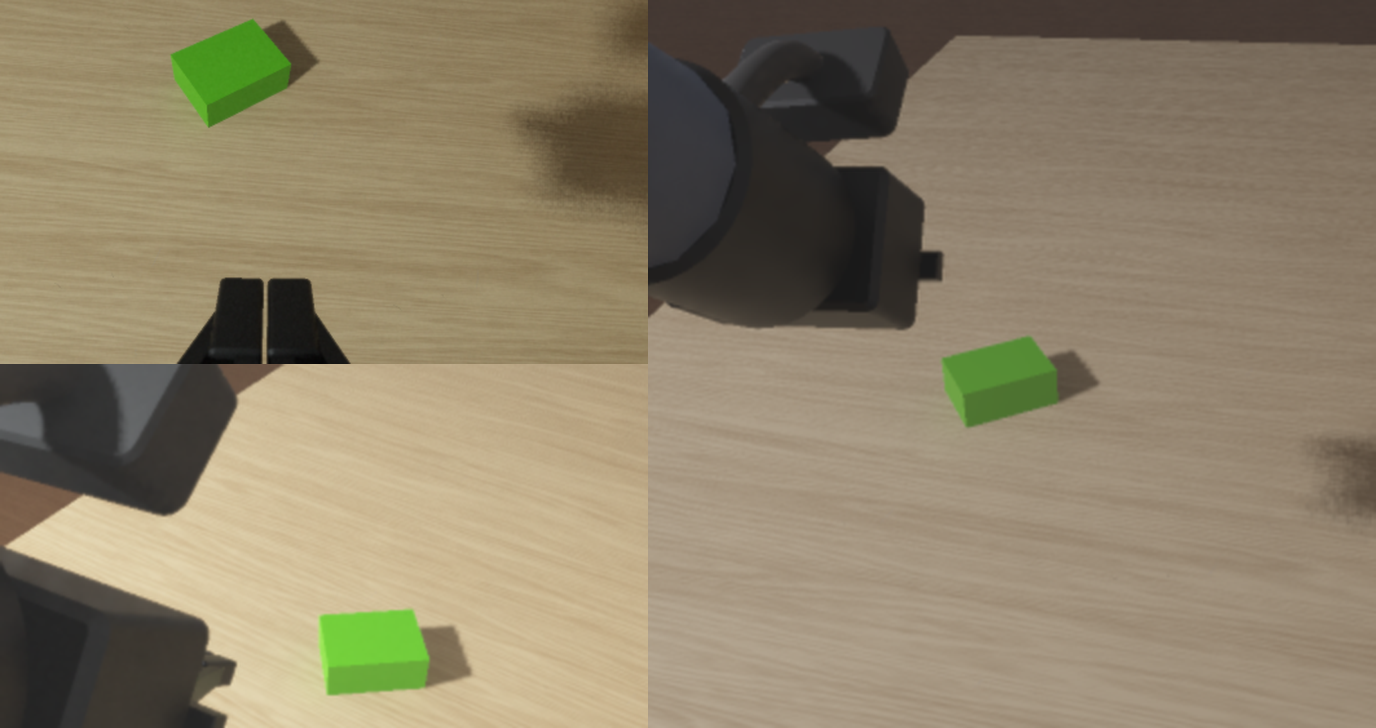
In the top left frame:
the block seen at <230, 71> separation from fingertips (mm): 248
